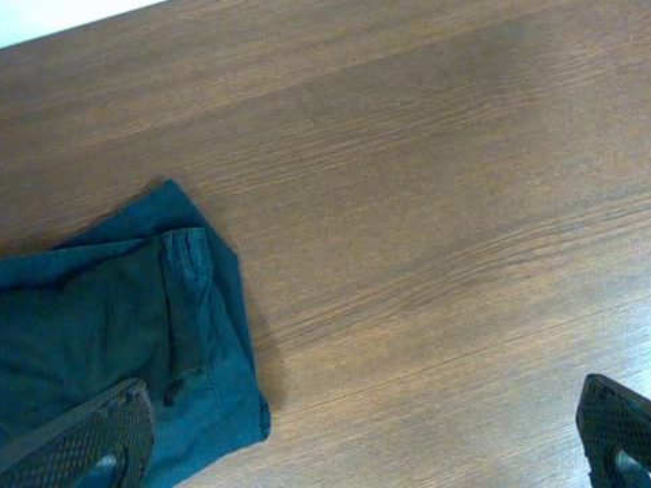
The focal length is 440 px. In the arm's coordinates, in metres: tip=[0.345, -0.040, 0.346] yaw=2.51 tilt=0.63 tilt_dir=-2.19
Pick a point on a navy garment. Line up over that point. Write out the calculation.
Navy garment: pixel (221, 407)
Going straight down, the gripper lands at: (369, 340)
Offset right in the picture: about -0.133 m
Offset up in the picture: about -0.061 m
Picture right, in the arm's axes = (cos(yaw), sin(yaw)) = (cos(2.51), sin(2.51)) = (-0.807, 0.590)
Picture up, in the arm's axes = (-sin(yaw), cos(yaw)) = (-0.590, -0.807)
Move = offset right * picture right + offset up * picture up = -0.133 * (-0.807, 0.590) + (-0.061) * (-0.590, -0.807) = (0.143, -0.029) m
New position = tip + move = (0.345, -0.040) + (0.143, -0.029) = (0.488, -0.069) m
Length of the move = sqrt(0.143^2 + (-0.029)^2) = 0.146 m
Lined up to begin with (within 0.02 m)? 0.146 >= 0.02, so no
